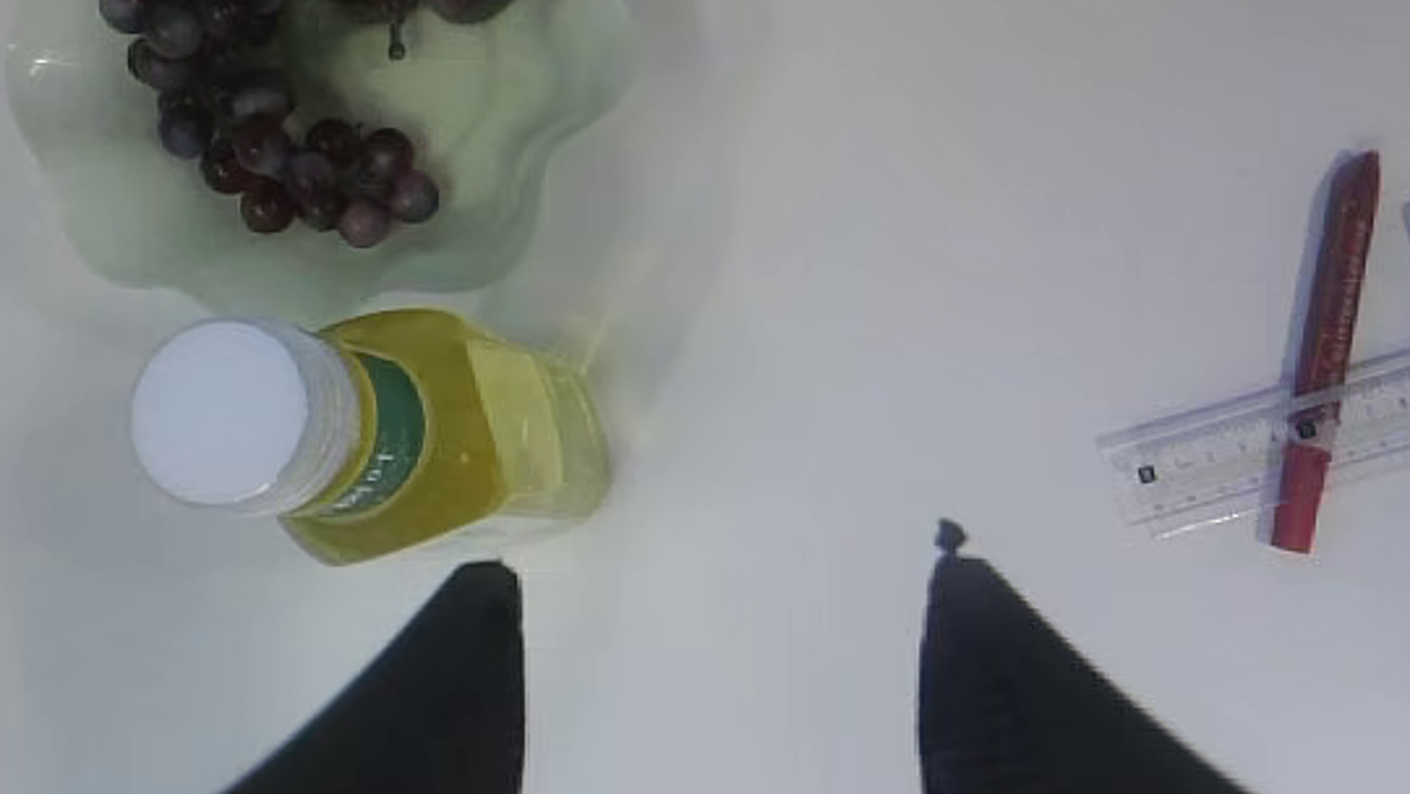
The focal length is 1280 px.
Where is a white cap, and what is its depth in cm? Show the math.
Pixel: (244, 403)
Opposite edges: (244, 319), (244, 510)
Apparent size = 510 - 319 = 191 px
Actual size: about 3.8 cm
Depth = focal length * actual size / apparent size = 1280 * 3.8 / 191 = 25.5 cm
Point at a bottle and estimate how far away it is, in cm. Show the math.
Pixel: (395, 429)
Opposite edges: (363, 318), (374, 556)
Apparent size = sqrt((374 - 363)^2 + (556 - 318)^2) = 238 px
Actual size: about 6.0 cm
Depth = focal length * actual size / apparent size = 1280 * 6.0 / 238 = 32.3 cm
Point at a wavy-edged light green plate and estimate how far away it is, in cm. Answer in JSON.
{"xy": [500, 90], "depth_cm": 47.7}
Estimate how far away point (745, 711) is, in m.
0.432
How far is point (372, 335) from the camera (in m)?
0.321
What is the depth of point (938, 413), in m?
0.437
